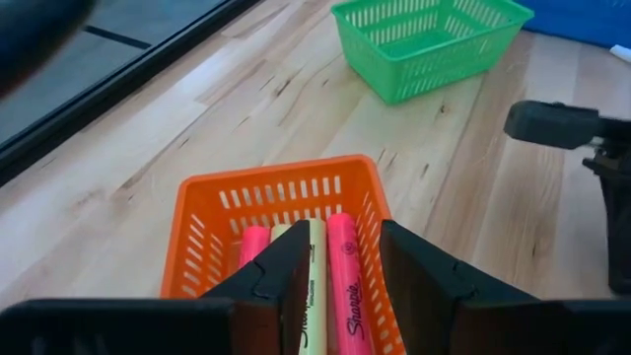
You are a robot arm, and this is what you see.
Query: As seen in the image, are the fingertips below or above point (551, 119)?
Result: Below.
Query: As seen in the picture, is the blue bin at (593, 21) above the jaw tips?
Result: Yes.
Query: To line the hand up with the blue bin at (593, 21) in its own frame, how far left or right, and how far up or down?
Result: Right: 0.27 meters; up: 0.10 meters.
